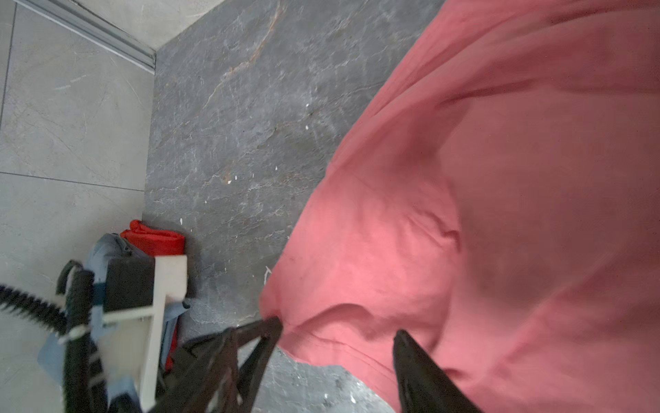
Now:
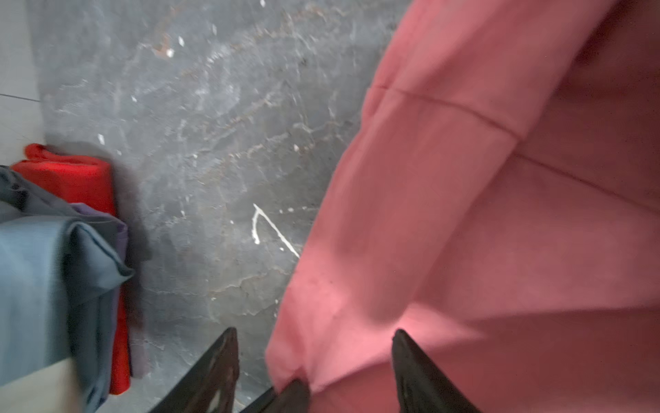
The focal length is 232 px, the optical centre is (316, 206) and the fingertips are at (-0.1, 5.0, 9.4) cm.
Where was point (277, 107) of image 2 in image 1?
[280, 216]
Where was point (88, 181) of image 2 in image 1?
[170, 247]
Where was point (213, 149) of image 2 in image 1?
[246, 234]
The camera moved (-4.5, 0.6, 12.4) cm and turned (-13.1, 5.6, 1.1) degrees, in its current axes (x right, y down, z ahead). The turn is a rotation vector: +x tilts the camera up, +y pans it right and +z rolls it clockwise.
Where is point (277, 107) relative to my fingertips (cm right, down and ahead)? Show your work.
Same point in image 1: (280, 216)
Lens distortion: small, but non-square pixels can throw off triangulation
Depth ≈ 13.5 cm
Right of the camera ≈ -2.3 cm
Down from the camera ≈ -5.4 cm
Offset = (right, down, depth) − fingertips = (-2.3, -5.4, 13.5) − (-0.1, 5.0, 9.4) = (-2.2, -10.4, 4.1) cm
Between the fingers? no
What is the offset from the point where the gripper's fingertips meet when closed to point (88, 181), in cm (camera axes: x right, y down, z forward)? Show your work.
Same point in image 1: (170, 247)
Lens distortion: small
Without the rotation = (170, 247) rotated by (13.1, -5.6, -1.1) degrees = (139, 198)
Shift in x = 139 − 88 = 51 px
Pixels from centre = 139 − 316 = -177 px
Depth = (focal length × move right − pixels from centre × move ahead) ÷ shift = (232 × (-4.5) − (-177) × 12.4) ÷ 51 = (-1044 − (-2194.8)) ÷ 51 = 1150.8 ÷ 51 = 22.6 cm
Right of the camera ≈ -22.3 cm
Down from the camera ≈ -2.3 cm
Offset = (right, down, depth) − fingertips = (-22.3, -2.3, 22.6) − (-0.1, 5.0, 9.4) = (-22.2, -7.3, 13.2) cm
Between the fingers? no
